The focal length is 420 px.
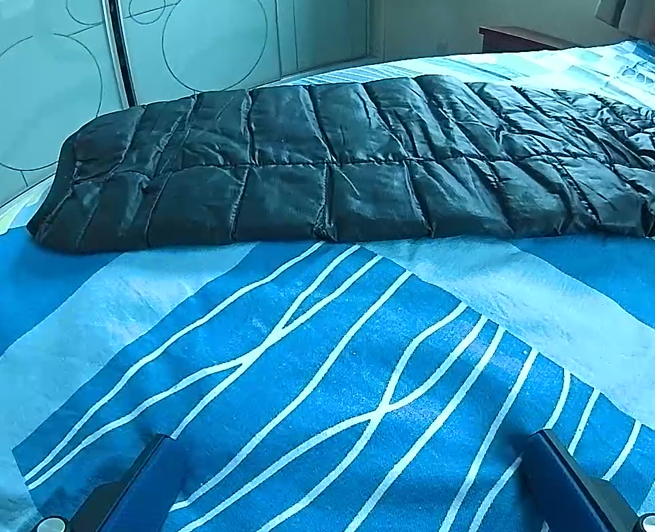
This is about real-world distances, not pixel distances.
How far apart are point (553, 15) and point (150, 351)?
76.35 inches

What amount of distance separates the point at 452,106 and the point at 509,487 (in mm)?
227

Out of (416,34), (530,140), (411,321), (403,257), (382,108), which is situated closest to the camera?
(411,321)

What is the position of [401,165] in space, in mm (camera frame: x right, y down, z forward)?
(36, -50, 201)

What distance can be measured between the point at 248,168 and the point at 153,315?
0.299ft

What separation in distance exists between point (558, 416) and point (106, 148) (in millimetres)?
274

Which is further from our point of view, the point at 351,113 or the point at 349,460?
the point at 351,113

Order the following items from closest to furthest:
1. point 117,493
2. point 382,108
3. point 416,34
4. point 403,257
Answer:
point 117,493 → point 403,257 → point 382,108 → point 416,34

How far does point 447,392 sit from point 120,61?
1668 millimetres

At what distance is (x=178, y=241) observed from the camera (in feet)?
0.608

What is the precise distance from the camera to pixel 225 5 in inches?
57.84

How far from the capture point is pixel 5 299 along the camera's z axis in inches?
6.47

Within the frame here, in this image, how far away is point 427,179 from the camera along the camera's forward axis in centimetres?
19.0

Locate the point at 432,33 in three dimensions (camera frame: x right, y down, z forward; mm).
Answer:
(499, -1183, 1830)

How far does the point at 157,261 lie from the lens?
0.177 m

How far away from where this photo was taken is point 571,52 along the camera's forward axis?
0.609m

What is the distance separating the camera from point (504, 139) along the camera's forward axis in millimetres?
218

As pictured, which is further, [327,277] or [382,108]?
[382,108]

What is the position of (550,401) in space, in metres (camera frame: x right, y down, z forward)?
(0.069, 0.041, 0.112)

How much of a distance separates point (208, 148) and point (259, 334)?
13.0 cm

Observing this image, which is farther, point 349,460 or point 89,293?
point 89,293

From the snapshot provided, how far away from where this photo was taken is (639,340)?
4.88 inches

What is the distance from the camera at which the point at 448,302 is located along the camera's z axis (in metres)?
0.148
